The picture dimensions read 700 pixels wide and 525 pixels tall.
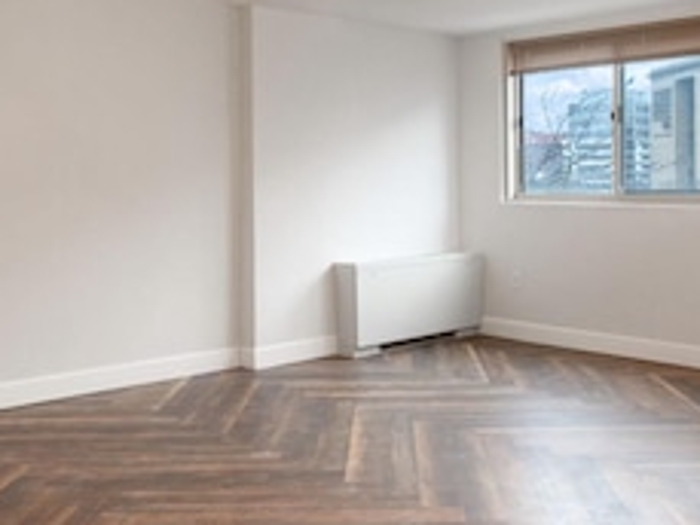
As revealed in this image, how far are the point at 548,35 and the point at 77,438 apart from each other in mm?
4137

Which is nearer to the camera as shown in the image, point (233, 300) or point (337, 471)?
point (337, 471)

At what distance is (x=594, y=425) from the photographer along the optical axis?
4.43 metres

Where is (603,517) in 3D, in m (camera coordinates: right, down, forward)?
(0.90, 0.89, 3.27)

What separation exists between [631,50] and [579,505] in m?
3.62

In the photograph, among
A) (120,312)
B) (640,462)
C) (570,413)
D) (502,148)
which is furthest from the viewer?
(502,148)

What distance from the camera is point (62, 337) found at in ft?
17.5

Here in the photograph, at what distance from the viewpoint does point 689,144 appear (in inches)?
227

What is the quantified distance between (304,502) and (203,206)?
2.72 m

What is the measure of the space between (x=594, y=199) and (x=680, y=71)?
1.06 meters

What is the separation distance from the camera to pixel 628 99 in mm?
6136

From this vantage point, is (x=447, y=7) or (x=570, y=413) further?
(x=447, y=7)

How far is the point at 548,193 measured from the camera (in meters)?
6.72

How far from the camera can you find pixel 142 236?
5580 millimetres

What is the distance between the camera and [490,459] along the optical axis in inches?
157

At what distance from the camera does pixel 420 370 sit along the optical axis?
18.9 ft

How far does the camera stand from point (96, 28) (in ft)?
17.3

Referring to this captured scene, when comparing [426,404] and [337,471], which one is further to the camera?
[426,404]

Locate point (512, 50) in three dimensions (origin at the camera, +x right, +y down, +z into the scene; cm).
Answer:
(123, -160, 674)

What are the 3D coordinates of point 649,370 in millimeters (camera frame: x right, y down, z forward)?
(1840, 653, 5593)

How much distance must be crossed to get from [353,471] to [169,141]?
2.62m

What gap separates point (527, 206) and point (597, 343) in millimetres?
1115

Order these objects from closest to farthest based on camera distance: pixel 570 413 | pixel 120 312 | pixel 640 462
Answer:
pixel 640 462 → pixel 570 413 → pixel 120 312
